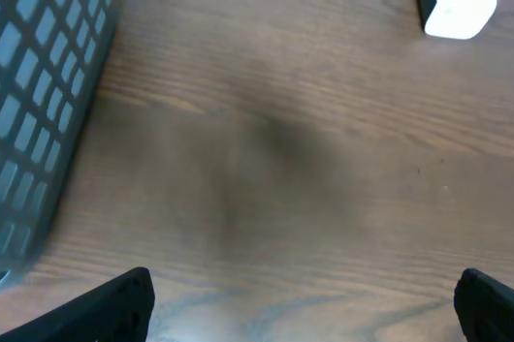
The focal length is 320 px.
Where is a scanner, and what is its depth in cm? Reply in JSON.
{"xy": [459, 15], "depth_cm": 42.8}
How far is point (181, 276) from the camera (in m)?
0.293
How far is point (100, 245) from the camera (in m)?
0.289
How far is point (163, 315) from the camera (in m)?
0.280
